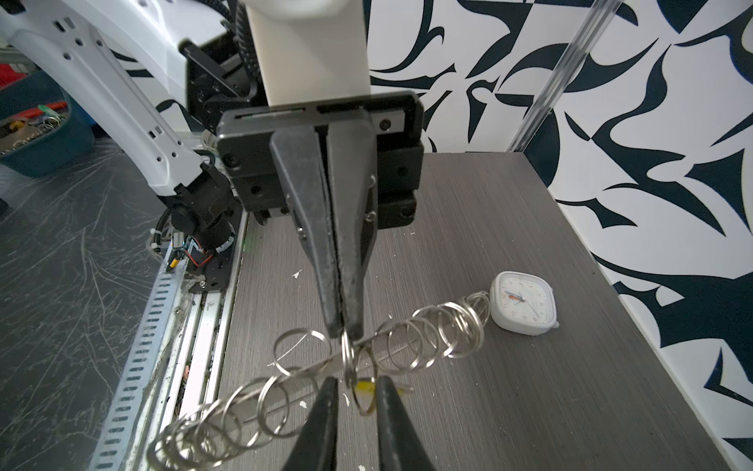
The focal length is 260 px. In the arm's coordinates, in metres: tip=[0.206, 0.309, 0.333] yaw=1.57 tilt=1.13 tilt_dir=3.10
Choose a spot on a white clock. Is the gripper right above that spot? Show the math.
White clock: pixel (521, 296)
Going straight down, the gripper lands at: (336, 439)
Error right in the picture ≈ 0.305 m
Error up in the picture ≈ 0.179 m
Picture right, in the arm's axes = (cos(yaw), sin(yaw)) = (cos(1.57), sin(1.57)) = (0.001, 1.000)
Picture up, in the arm's axes = (-sin(yaw), cos(yaw)) = (-1.000, 0.001)
Move = error right × picture right + error up × picture up = 0.305 × (0.001, 1.000) + 0.179 × (-1.000, 0.001) = (-0.179, 0.305) m
New position = tip + move = (0.206, 0.309) + (-0.179, 0.305) = (0.027, 0.614) m
Distance to move = √((-0.179)² + 0.305²) = 0.354 m
Lined up (within 0.02 m)? 0.354 ≥ 0.02, so no
